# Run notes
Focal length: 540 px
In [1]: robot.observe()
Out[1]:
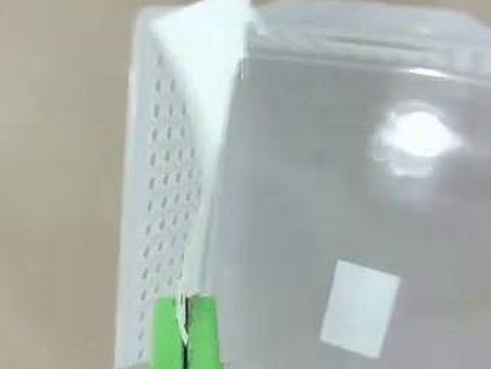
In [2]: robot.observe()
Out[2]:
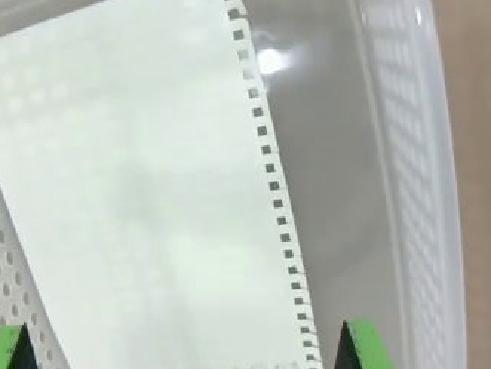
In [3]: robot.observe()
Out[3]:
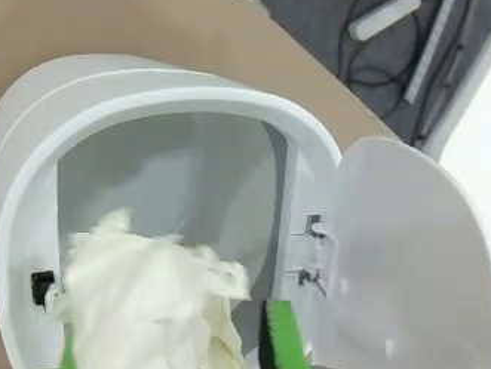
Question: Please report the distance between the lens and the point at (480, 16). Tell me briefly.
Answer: 164.0 cm.

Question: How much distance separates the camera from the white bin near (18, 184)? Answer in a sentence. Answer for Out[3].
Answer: The depth is 14.1 cm.

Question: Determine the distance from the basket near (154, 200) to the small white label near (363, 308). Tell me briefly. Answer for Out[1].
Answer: Somewhere around 12.7 cm.

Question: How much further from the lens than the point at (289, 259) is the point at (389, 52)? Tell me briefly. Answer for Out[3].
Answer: 127.8 cm behind.

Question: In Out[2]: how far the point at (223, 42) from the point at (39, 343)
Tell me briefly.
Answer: About 18.2 cm, straight-line.

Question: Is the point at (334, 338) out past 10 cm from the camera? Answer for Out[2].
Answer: Yes.

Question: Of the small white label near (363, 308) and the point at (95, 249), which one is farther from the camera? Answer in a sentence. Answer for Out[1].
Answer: I'd go with the point at (95, 249).

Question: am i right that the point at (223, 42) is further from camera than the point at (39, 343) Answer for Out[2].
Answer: No.

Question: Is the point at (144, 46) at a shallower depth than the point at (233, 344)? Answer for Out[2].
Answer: Yes.

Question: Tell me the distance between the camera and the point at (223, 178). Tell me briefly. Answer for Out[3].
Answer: Close to 27.4 cm.

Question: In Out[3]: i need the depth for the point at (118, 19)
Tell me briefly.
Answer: Looks like 27.4 cm.

